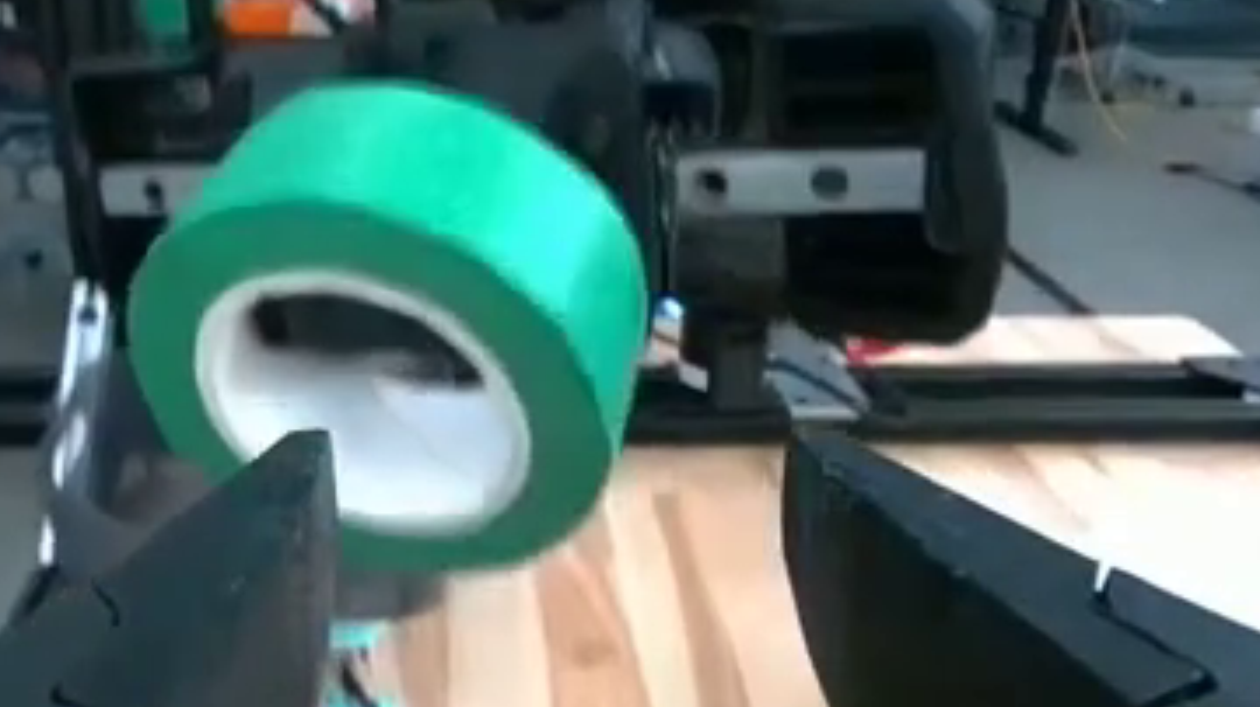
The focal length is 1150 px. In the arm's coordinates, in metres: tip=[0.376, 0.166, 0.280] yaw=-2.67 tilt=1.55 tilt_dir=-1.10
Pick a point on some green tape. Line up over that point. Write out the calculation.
Green tape: pixel (393, 201)
Where the gripper would land: below the picture
Gap right in the picture ≈ -0.019 m
Gap up in the picture ≈ 0.023 m
Picture right, in the arm's axes = (cos(yaw), sin(yaw)) = (cos(-2.67), sin(-2.67)) = (-0.891, -0.454)
Picture up, in the arm's axes = (-sin(yaw), cos(yaw)) = (0.454, -0.891)
Move = gap right × picture right + gap up × picture up = -0.019 × (-0.891, -0.454) + 0.023 × (0.454, -0.891) = (0.027, -0.012) m
New position = tip + move = (0.376, 0.166) + (0.027, -0.012) = (0.403, 0.154) m
Length of the move = √(0.027² + (-0.012)²) = 0.030 m
Lined up to begin with (within 0.02 m)? 0.030 ≥ 0.02, so no
